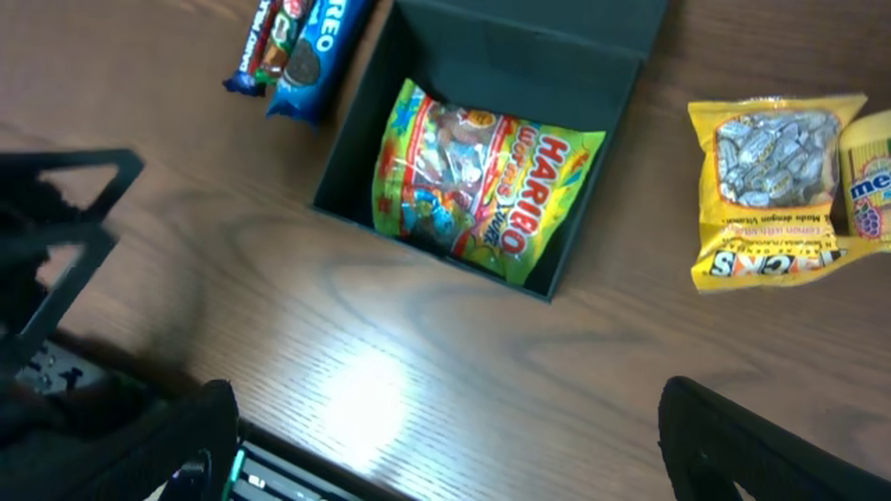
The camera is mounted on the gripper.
Aiming the tool tip at the yellow snack packet located at [769, 138] without moving forward requires 23.4 centimetres to the right and 0.9 centimetres up.
Lining the jaws up with the Oreo pack located at [320, 56] requires a translation of 11.3 centimetres to the left and 6.0 centimetres up.
The distance from the camera to the yellow snack packet located at [769, 138] is 32.2 centimetres.
